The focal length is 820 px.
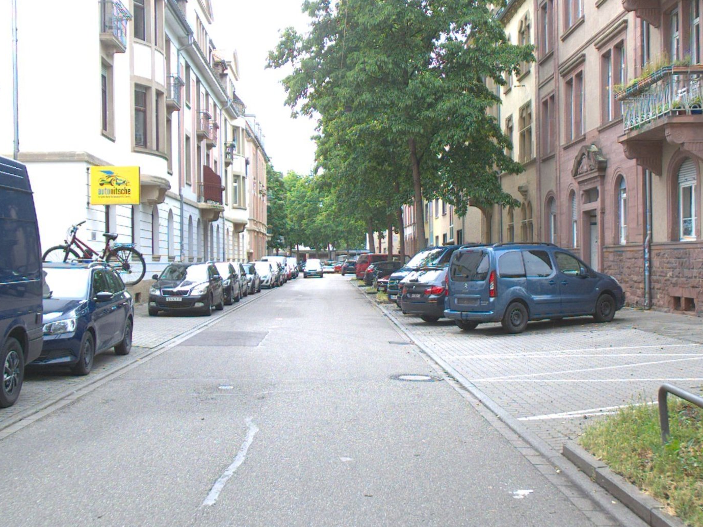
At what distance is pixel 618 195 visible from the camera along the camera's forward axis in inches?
942

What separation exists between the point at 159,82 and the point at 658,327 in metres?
19.1

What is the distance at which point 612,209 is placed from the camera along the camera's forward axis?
24.0 meters

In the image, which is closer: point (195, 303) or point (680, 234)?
point (680, 234)

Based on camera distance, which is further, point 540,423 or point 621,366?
point 621,366

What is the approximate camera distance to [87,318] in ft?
36.4

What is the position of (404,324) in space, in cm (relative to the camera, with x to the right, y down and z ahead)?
(136, 150, 2123)

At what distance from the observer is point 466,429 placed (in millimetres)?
7812

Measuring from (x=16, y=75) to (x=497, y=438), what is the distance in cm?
1926

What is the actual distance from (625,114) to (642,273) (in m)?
4.02

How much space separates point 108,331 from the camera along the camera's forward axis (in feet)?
40.0

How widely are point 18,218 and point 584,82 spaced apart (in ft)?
70.1

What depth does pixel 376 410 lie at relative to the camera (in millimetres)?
8813

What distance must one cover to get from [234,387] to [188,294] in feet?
42.0

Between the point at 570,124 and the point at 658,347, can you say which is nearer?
the point at 658,347

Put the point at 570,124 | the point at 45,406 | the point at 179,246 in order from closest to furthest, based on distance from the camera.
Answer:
the point at 45,406, the point at 570,124, the point at 179,246

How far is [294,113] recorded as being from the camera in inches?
1299

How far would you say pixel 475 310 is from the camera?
1733 centimetres

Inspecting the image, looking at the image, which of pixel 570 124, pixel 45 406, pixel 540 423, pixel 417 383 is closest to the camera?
pixel 540 423

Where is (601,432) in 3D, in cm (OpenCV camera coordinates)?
(207, 134, 681)

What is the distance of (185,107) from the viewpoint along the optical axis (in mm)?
38547

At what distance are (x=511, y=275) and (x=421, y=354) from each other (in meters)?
3.49

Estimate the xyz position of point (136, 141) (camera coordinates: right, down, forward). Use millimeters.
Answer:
(-7760, -4181, 29680)
